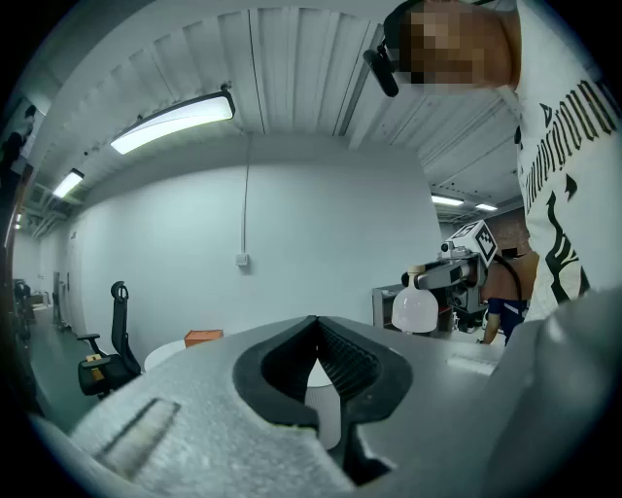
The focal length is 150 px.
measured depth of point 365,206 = 128 cm
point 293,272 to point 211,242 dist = 72 cm
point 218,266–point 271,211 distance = 62 cm
